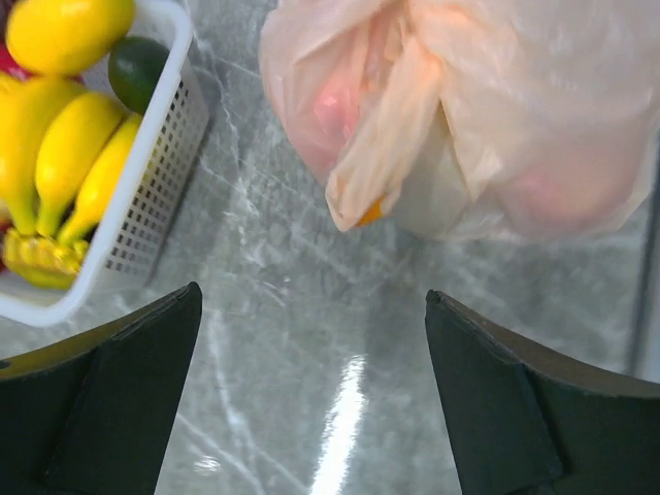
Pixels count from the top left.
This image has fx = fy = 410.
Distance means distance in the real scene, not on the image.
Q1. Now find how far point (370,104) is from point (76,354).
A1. 17.5 centimetres

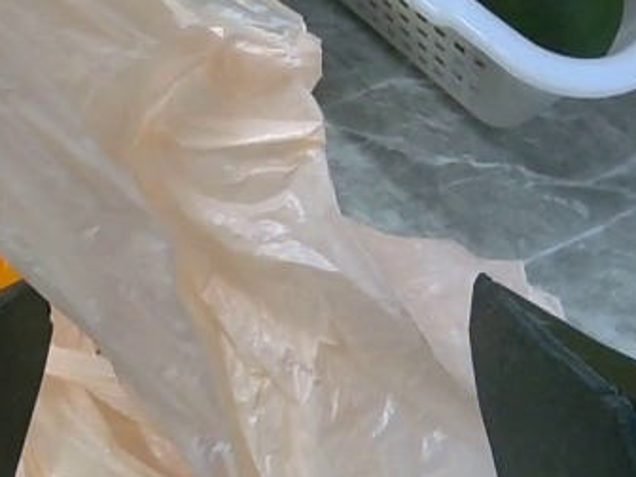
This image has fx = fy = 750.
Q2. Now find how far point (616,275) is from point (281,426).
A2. 21.2 centimetres

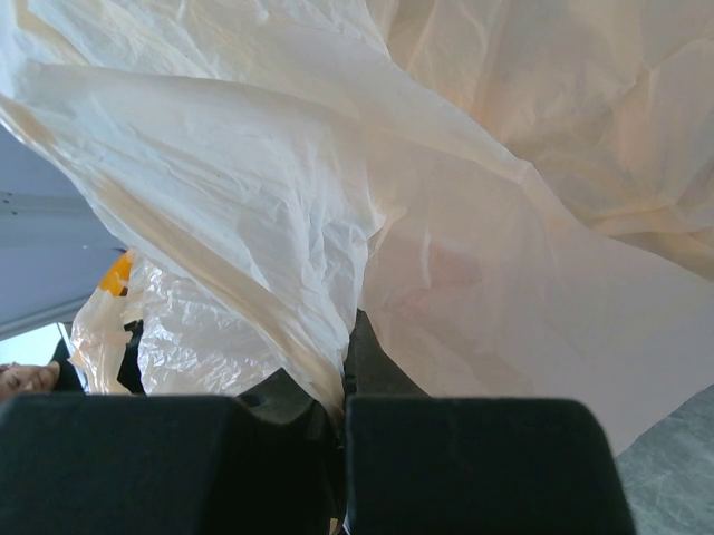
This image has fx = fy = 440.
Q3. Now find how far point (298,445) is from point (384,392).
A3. 3.7 centimetres

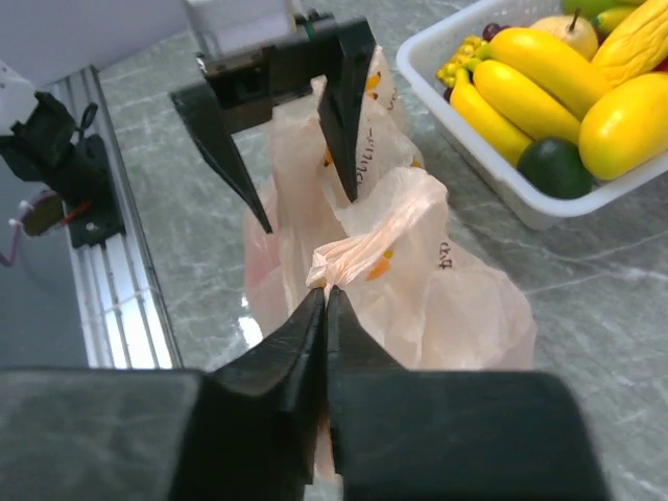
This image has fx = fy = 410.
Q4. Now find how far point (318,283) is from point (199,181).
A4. 45.6 centimetres

